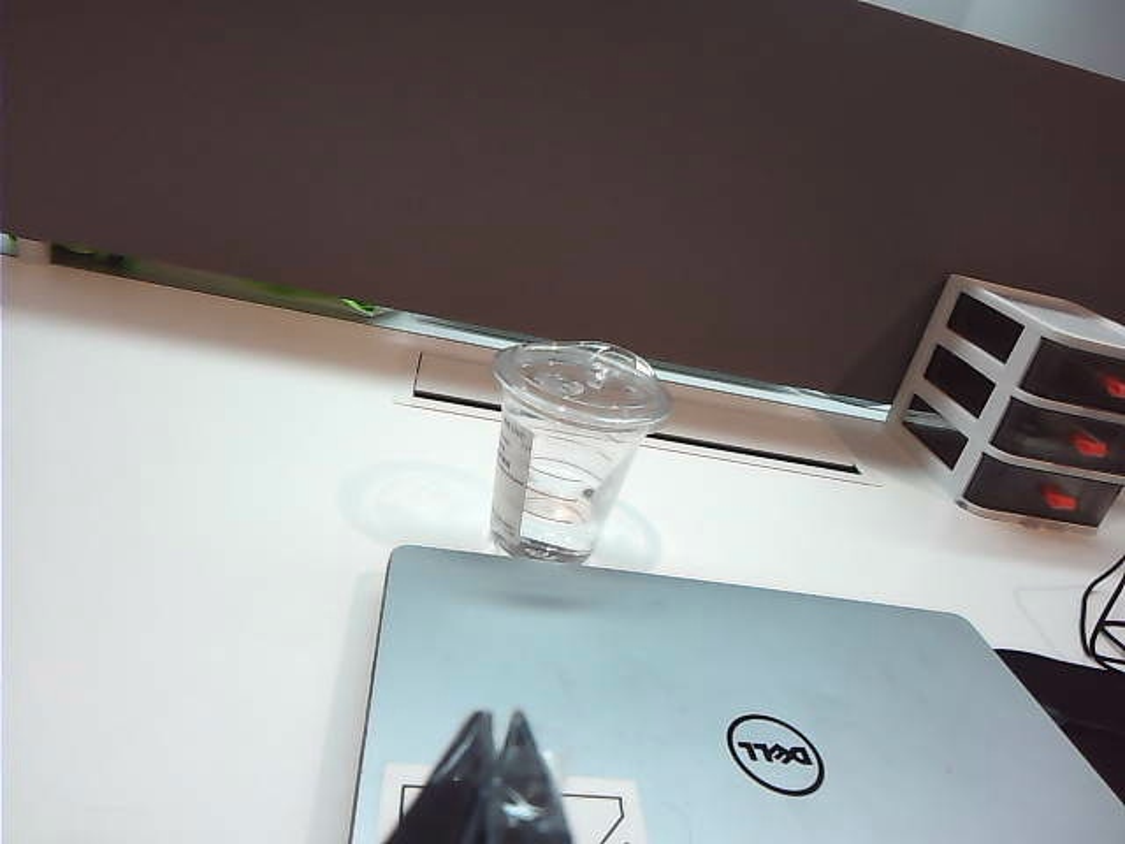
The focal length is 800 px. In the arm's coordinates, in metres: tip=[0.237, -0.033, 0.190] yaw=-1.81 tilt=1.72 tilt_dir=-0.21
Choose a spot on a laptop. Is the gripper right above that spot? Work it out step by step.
Laptop: at (705, 704)
Spot straight below the gripper: below the image
Offset right in the image: about 0.096 m
Offset up in the image: about 0.200 m
Image right, in the arm's axes = (cos(yaw), sin(yaw)) = (cos(-1.81), sin(-1.81)) = (-0.237, -0.972)
Image up, in the arm's axes = (-sin(yaw), cos(yaw)) = (0.972, -0.237)
Move = offset right * image right + offset up * image up = 0.096 * (-0.237, -0.972) + 0.200 * (0.972, -0.237) = (0.172, -0.141) m
New position = tip + move = (0.237, -0.033) + (0.172, -0.141) = (0.409, -0.174) m
Length of the move = sqrt(0.172^2 + (-0.141)^2) = 0.222 m
Lined up (within 0.02 m)? 0.222 >= 0.02, so no
